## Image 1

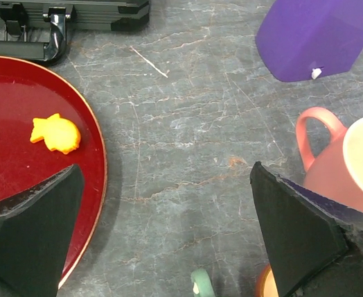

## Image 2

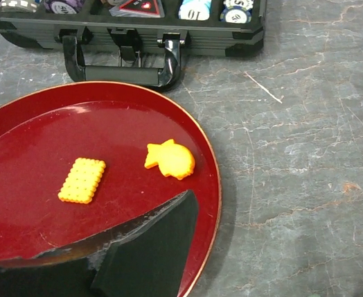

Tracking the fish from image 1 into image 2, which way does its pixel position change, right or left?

right

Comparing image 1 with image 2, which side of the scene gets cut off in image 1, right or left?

left

